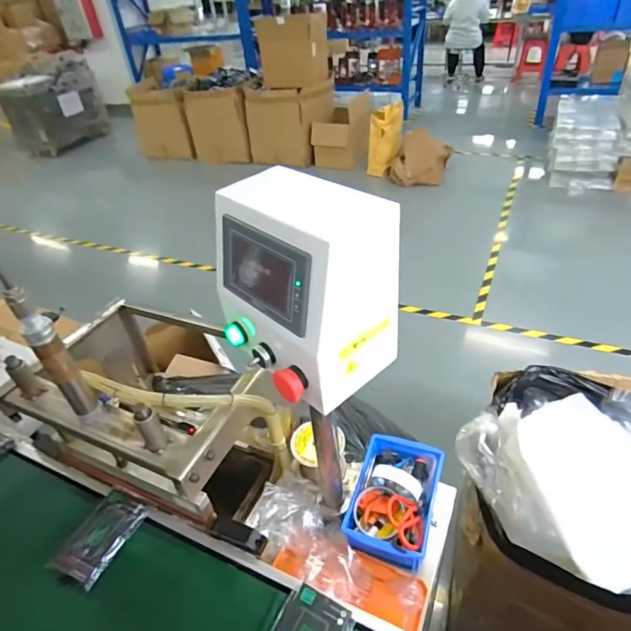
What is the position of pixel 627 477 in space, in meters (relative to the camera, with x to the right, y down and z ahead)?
(0.634, 0.329, 0.910)

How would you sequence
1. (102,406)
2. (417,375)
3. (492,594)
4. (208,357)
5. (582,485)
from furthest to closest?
(417,375)
(208,357)
(492,594)
(582,485)
(102,406)

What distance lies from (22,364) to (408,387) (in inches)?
91.67

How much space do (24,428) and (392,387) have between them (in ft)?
6.888

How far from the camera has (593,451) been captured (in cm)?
94.0

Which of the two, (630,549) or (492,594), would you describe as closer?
(630,549)

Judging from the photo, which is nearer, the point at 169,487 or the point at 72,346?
the point at 169,487

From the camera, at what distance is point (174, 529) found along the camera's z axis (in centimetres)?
71.1

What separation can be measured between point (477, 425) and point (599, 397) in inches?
14.56

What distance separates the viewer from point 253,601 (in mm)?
653

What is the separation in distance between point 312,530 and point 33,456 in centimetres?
55.9

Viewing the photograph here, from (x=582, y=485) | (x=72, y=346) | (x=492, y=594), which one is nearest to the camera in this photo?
(x=72, y=346)

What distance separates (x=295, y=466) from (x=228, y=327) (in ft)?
1.414

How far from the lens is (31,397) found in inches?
26.64

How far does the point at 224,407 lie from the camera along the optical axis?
2.101 feet

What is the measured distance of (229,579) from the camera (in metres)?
0.675

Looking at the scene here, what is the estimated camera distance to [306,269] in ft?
1.312

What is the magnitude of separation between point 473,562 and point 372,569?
38.5cm

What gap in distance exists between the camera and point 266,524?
765mm

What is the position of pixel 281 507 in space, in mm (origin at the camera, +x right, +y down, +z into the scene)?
(-59, 336, 781)

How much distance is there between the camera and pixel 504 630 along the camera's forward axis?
1085mm

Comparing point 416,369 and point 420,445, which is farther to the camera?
point 416,369

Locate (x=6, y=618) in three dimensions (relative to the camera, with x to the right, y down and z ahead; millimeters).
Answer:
(-464, 455, 672)
